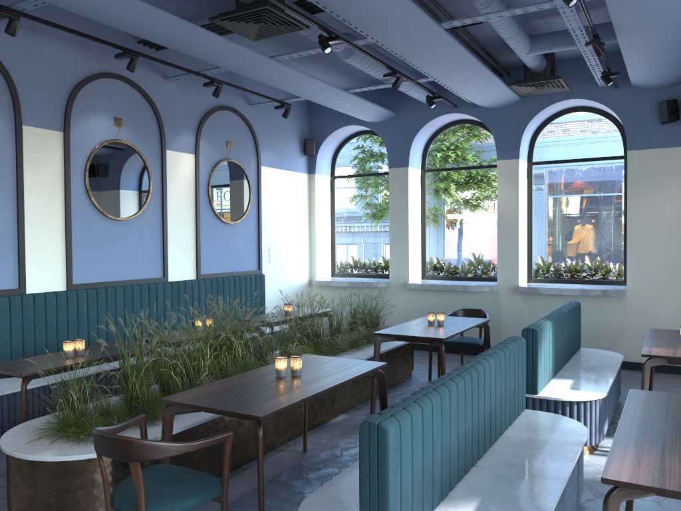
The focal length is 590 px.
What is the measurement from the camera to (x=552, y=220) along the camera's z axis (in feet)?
26.7

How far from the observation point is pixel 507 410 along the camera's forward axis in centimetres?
360

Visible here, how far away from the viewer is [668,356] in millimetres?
4292

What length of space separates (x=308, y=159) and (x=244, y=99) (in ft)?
5.66

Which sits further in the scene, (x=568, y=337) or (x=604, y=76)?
(x=604, y=76)

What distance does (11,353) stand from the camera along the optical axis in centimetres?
519

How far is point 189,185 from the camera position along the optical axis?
7.17 m

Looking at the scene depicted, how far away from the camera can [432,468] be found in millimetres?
2519

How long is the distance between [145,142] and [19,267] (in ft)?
6.55

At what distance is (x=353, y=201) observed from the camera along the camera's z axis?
9669mm

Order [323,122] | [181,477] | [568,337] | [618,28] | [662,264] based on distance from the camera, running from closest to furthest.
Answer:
[181,477] < [618,28] < [568,337] < [662,264] < [323,122]

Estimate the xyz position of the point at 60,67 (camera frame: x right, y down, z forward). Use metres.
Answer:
(-2.69, -1.80, 5.67)

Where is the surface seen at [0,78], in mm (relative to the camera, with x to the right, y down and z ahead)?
(-2977, -1548, 5171)

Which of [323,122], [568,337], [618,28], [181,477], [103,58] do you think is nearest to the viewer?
[181,477]

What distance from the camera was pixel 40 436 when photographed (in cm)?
340

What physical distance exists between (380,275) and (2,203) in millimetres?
5628

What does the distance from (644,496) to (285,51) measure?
6.25 m

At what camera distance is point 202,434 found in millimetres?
3845

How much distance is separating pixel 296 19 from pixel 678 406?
13.0ft

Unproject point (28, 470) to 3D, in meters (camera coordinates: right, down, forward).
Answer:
(-1.71, 1.18, 3.22)

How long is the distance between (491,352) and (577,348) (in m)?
3.05

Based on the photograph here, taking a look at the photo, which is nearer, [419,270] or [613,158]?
[613,158]
